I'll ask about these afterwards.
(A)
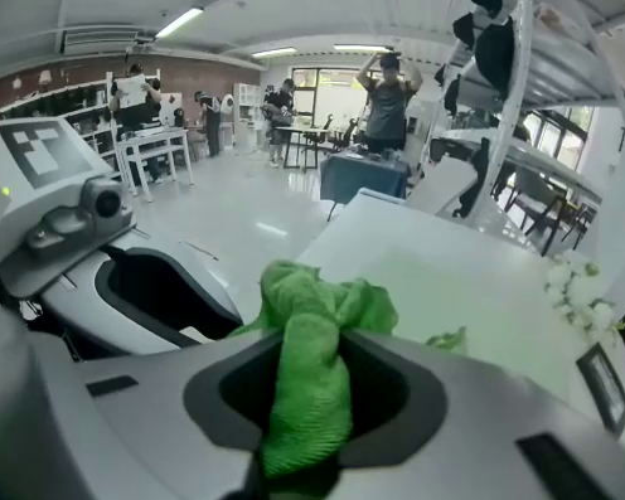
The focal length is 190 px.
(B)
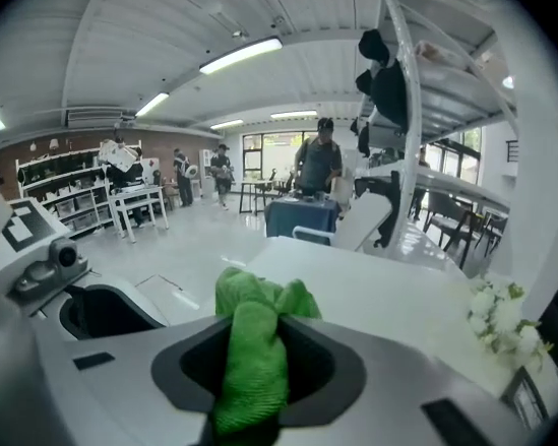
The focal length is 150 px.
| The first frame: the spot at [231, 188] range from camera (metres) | 2.52 |
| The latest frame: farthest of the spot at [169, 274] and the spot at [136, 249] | spot at [136, 249] |
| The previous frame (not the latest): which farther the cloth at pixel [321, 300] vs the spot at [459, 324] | spot at [459, 324] |
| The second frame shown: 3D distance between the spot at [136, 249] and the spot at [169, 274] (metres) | 1.02 |
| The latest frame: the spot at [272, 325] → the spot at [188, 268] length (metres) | 1.82 |
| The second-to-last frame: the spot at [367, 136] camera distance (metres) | 1.63 |
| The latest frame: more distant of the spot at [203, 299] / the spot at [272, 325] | spot at [203, 299] |
